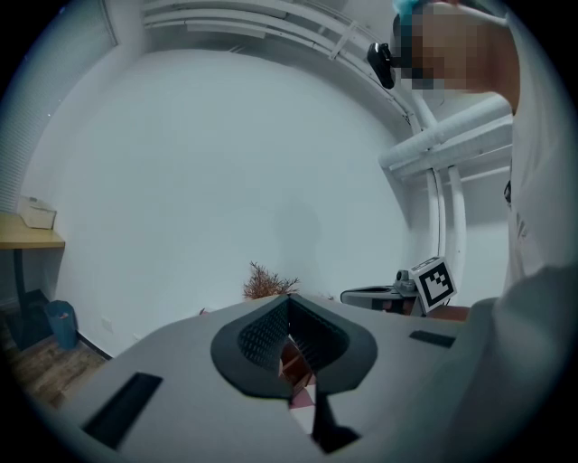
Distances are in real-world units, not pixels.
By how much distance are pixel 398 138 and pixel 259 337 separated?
2.12 metres

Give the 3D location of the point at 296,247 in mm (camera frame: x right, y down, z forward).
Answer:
(46, 87, 671)

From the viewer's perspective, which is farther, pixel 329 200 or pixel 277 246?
pixel 329 200

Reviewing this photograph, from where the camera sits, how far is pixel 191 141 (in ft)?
1.75

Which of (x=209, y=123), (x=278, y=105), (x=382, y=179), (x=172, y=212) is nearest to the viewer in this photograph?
(x=172, y=212)

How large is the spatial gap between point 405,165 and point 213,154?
1.46 meters

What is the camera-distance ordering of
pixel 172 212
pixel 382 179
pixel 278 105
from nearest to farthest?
1. pixel 172 212
2. pixel 278 105
3. pixel 382 179

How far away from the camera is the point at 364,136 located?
942 mm

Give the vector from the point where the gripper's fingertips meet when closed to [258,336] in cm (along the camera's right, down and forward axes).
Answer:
(-2.6, 1.3, -3.9)

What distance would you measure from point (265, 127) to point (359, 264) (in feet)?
3.29

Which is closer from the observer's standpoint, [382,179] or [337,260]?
[337,260]

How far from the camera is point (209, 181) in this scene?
559mm

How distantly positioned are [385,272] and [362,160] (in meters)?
0.87

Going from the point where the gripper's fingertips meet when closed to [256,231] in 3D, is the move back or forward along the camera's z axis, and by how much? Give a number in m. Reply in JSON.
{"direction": "forward", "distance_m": 0.505}

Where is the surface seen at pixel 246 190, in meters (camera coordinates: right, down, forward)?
(-0.193, -0.184, 0.611)

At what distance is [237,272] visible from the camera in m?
0.57

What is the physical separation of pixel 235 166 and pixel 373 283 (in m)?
1.13

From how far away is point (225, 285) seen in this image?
0.55 meters

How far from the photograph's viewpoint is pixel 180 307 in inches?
18.92

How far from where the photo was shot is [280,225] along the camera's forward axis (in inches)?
25.66

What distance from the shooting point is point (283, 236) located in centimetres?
65.2

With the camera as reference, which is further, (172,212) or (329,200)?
(329,200)

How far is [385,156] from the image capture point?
36.39 inches

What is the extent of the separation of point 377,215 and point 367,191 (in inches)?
7.80

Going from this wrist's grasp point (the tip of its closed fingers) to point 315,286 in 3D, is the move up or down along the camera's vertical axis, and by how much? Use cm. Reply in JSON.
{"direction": "down", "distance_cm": 24.8}

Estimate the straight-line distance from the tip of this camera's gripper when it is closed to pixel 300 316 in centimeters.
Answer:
2.2

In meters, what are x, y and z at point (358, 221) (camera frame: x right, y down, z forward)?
(0.455, -0.055, 0.820)
